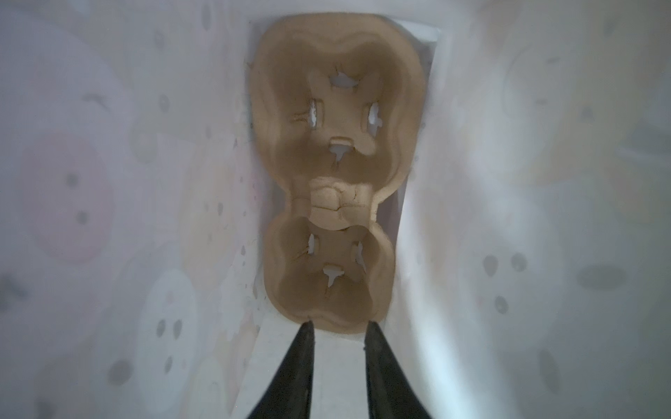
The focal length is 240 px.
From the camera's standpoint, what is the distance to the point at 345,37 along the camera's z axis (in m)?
0.11

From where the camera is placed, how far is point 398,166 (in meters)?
0.14
